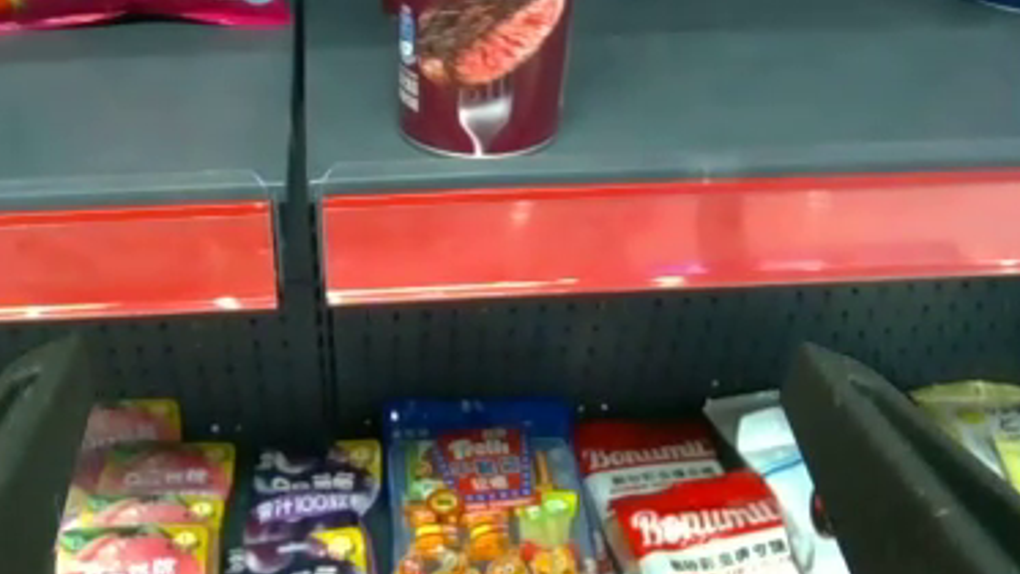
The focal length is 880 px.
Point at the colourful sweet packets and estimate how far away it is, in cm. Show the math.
Position in the image: (501, 520)
Edges: (392, 522), (589, 522)
Apparent size = 589 - 392 = 197 px
Physical size ≈ 15.4 cm
Distance from the camera = focal length × physical size / apparent size = 880 × 15.4 / 197 = 68.8 cm
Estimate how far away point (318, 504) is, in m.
0.72
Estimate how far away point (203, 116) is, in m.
0.37
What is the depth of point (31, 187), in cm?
32.4
